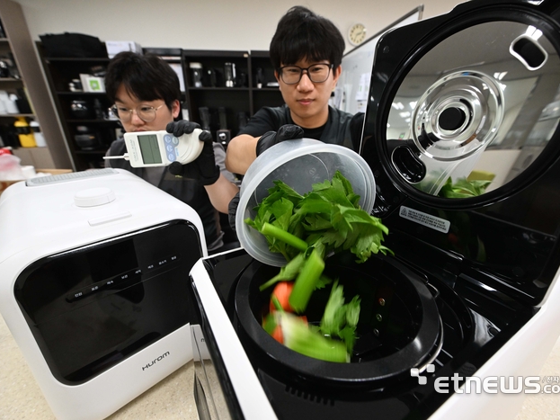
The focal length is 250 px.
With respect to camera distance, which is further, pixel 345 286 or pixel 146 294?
pixel 146 294

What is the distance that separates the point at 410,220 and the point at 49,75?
348 centimetres

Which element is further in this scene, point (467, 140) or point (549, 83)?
point (467, 140)

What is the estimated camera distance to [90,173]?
0.68m

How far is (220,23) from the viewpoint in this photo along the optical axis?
2585 mm

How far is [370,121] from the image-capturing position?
0.41m

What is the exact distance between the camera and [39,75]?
2.59 m

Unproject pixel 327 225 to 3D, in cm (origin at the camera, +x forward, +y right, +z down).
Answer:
(31, 6, 2)

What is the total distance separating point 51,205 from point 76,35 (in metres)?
2.74

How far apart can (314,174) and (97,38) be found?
10.1 feet

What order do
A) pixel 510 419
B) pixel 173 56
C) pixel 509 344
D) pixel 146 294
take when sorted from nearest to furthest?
pixel 509 344 < pixel 510 419 < pixel 146 294 < pixel 173 56

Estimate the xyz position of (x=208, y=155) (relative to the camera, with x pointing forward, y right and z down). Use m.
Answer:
(0.74, -0.20, -0.16)

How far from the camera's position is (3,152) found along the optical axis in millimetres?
1867

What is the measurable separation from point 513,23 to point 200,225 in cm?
52

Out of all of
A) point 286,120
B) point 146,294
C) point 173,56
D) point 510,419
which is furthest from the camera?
point 173,56

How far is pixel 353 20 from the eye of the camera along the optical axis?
261 cm

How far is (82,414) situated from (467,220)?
2.11ft

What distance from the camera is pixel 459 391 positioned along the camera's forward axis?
20cm

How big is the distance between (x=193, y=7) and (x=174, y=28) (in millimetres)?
274

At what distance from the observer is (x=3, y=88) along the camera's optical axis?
260cm

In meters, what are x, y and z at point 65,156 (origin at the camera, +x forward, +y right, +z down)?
(2.88, -2.35, -0.59)

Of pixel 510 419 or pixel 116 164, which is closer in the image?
pixel 510 419

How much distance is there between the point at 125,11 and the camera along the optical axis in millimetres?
2520
